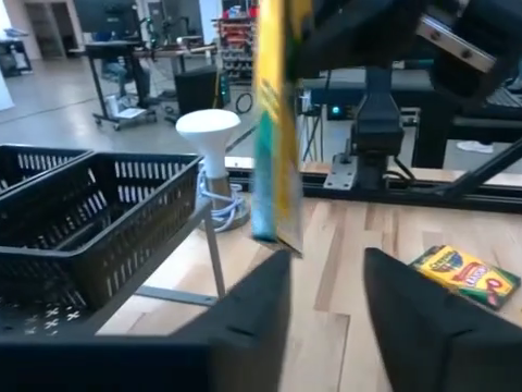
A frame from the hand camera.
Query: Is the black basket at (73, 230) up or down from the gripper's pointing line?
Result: Down.
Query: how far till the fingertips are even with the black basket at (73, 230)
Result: ~0.189m.
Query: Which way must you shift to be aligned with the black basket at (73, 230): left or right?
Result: Left.
